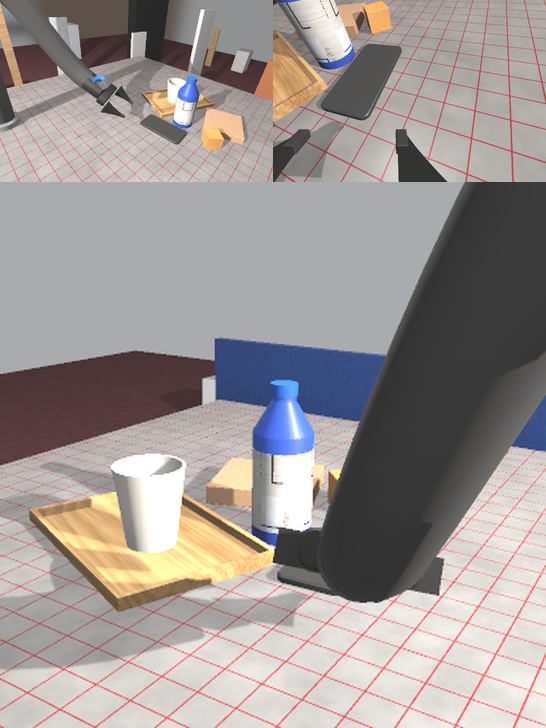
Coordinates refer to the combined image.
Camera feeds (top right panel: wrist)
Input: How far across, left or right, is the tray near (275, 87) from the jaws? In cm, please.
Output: left: 15.8 centimeters
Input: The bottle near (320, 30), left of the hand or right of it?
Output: left
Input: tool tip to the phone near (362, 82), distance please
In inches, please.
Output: 4.3 inches
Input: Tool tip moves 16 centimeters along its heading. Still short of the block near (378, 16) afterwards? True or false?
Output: true
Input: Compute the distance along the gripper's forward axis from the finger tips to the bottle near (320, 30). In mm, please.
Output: 124 millimeters
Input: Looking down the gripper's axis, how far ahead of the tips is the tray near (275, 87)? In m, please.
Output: 0.129 meters
